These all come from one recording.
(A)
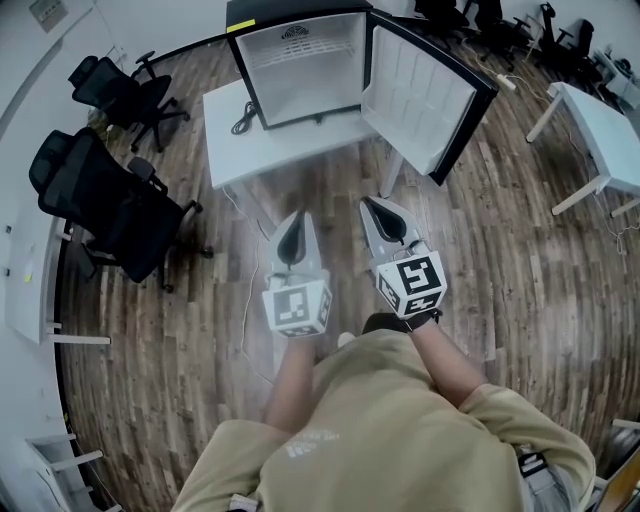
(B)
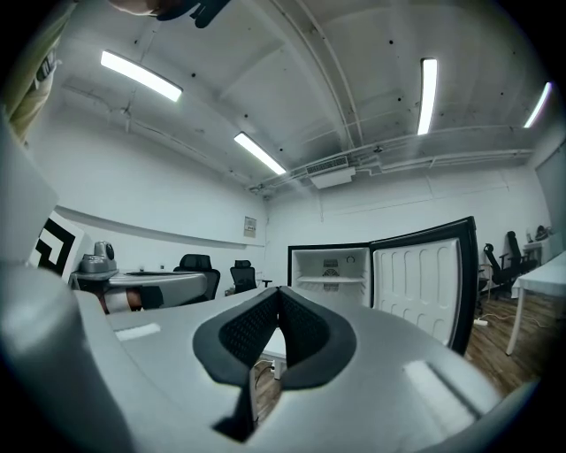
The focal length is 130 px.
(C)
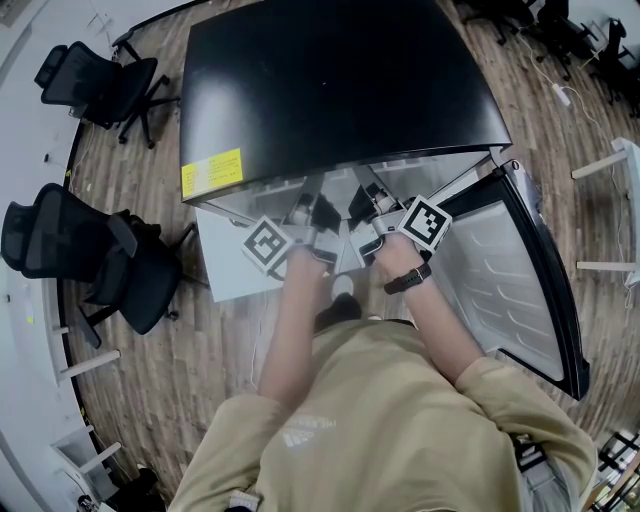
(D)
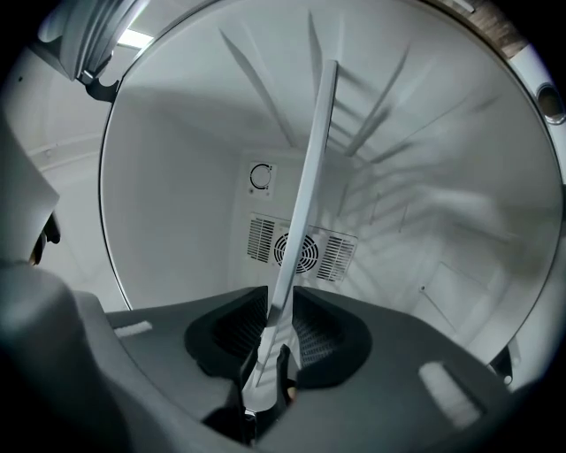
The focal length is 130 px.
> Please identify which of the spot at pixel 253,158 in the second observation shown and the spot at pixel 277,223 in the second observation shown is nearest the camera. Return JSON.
{"answer": "spot at pixel 253,158 in the second observation shown"}
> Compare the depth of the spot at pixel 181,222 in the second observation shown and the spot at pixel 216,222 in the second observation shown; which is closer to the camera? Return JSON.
{"answer": "spot at pixel 181,222 in the second observation shown"}
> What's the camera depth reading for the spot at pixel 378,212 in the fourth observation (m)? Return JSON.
{"answer_m": 0.19}
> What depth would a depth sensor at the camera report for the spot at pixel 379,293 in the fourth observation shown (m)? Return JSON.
{"answer_m": 0.21}
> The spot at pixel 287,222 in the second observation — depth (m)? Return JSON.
{"answer_m": 3.96}
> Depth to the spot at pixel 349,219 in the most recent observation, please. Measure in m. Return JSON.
{"answer_m": 0.21}
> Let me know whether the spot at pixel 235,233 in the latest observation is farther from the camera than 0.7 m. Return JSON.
{"answer": false}
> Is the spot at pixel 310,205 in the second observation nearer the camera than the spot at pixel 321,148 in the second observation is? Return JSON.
{"answer": false}
